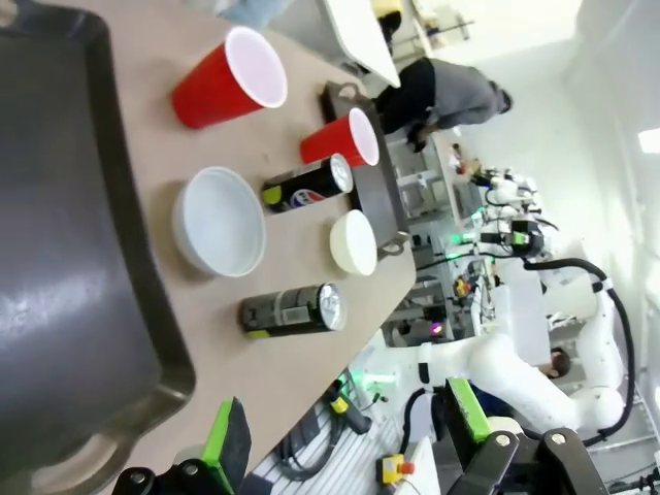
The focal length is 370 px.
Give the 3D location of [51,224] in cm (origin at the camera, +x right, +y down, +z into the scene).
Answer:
(-22.0, -2.3, 23.7)

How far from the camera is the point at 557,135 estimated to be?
11.801ft

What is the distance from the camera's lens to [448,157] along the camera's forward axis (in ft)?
7.58

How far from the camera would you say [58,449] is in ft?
0.66

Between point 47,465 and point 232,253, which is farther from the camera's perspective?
point 232,253

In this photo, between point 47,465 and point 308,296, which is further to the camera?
point 308,296

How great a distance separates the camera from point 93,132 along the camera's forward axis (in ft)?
0.92

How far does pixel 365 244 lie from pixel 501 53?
4.05 metres

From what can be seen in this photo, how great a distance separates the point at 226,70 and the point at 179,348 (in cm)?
26.0

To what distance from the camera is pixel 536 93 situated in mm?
3536

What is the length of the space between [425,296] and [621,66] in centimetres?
319.9

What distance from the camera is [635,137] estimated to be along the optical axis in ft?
9.13

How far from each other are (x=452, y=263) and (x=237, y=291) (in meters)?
2.13

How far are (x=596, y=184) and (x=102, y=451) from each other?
474.3 centimetres

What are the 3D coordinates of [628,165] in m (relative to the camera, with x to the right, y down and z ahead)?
(3.169, -0.930, 2.985)

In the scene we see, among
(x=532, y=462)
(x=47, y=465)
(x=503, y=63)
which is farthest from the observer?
(x=503, y=63)

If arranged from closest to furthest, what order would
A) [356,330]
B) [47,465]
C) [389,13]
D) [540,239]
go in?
[47,465]
[356,330]
[540,239]
[389,13]

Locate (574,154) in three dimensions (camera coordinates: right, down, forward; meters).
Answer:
(2.822, -1.140, 3.560)

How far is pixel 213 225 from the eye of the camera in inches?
15.21

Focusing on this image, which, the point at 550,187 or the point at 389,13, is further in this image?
the point at 550,187

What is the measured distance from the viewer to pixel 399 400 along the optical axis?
98.4 cm

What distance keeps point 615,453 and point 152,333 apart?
483.8 cm

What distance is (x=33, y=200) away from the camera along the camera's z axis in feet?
0.74
